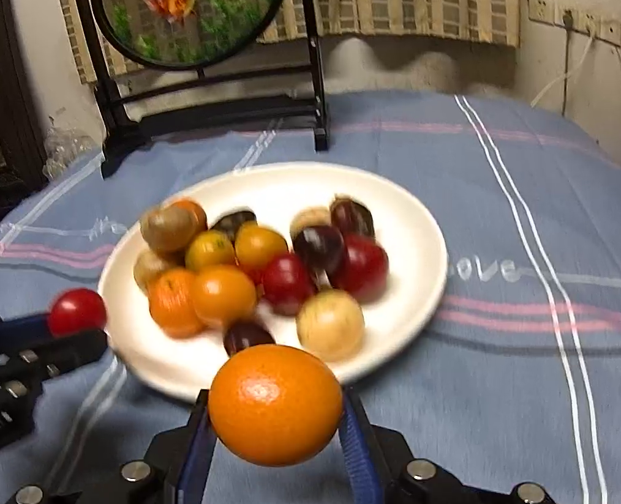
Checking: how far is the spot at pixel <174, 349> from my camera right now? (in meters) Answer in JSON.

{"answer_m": 0.232}

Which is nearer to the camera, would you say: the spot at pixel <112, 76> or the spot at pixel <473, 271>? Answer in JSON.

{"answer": "spot at pixel <473, 271>"}

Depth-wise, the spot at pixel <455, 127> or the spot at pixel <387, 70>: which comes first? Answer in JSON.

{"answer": "spot at pixel <455, 127>"}

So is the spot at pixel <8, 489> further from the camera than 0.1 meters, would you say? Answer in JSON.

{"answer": true}

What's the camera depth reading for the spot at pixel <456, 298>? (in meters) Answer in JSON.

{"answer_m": 0.249}

